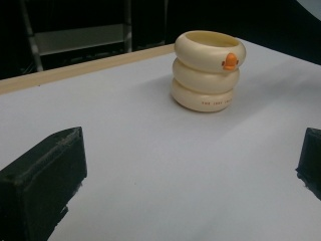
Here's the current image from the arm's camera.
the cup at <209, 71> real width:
95 mm.
